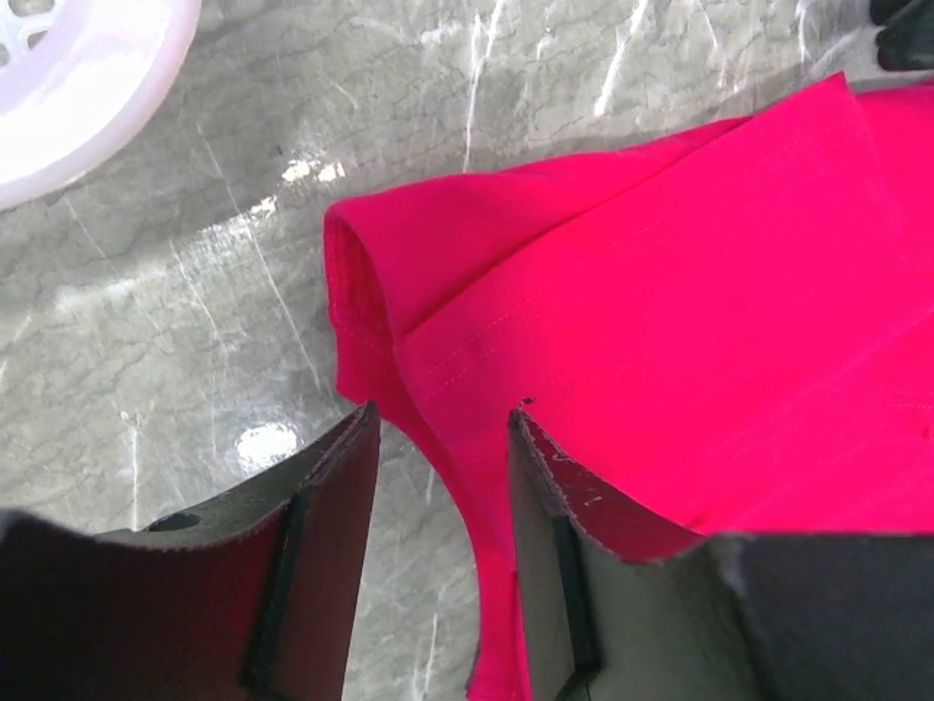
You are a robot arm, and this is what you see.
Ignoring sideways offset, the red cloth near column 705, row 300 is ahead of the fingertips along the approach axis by 60 mm.
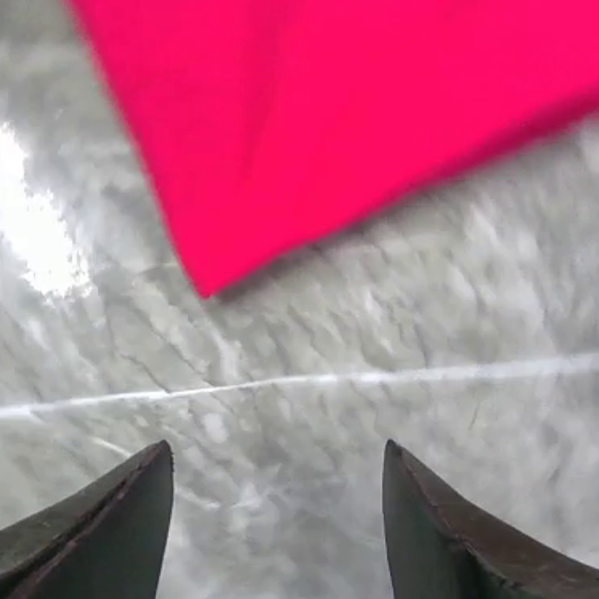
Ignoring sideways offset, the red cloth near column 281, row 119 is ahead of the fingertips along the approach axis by 89 mm.
